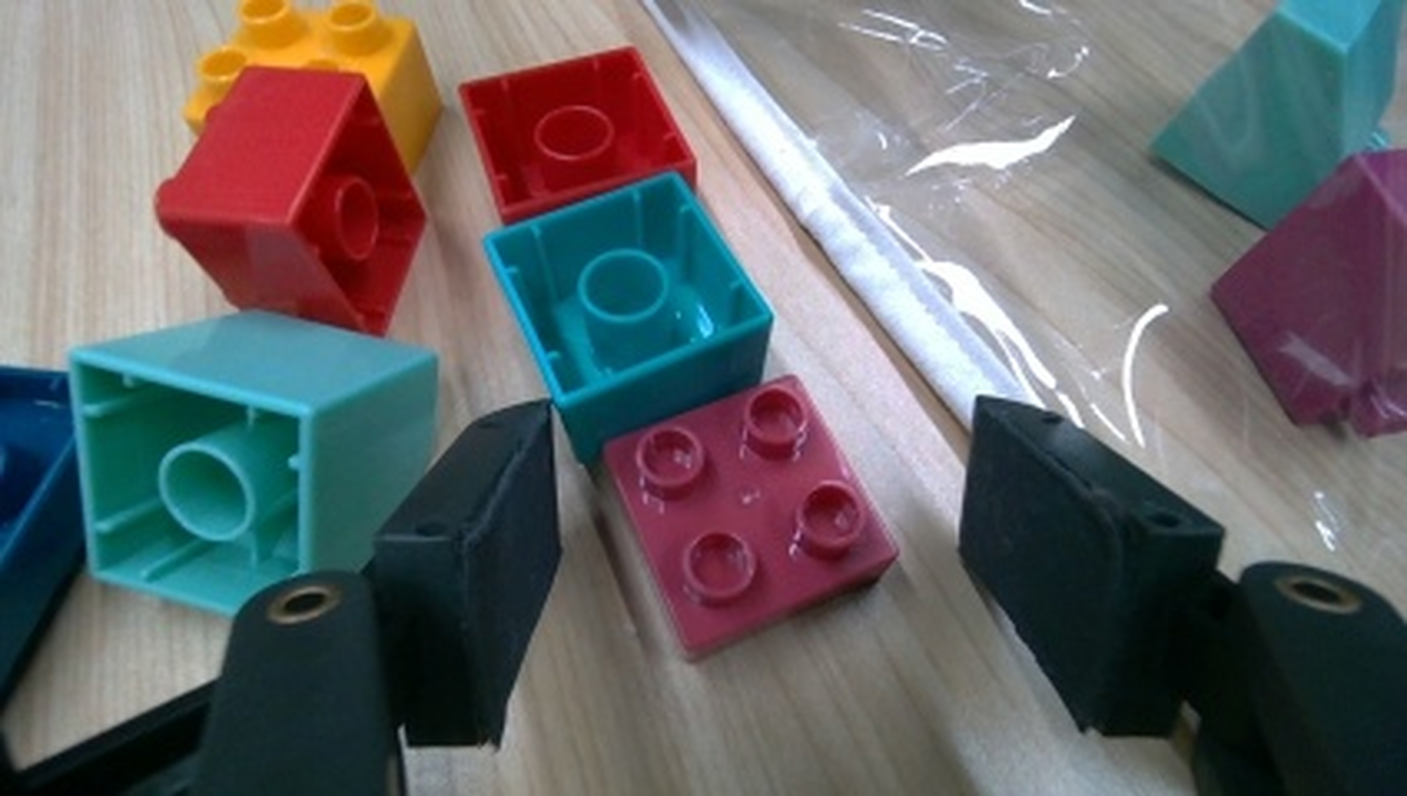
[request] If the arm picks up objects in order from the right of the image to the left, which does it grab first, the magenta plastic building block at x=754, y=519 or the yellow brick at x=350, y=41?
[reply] The magenta plastic building block
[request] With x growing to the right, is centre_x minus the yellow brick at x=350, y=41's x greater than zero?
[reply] Yes
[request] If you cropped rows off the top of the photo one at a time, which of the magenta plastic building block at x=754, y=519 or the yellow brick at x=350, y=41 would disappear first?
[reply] The yellow brick
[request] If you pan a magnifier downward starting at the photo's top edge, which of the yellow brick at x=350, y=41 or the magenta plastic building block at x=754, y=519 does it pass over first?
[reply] The yellow brick
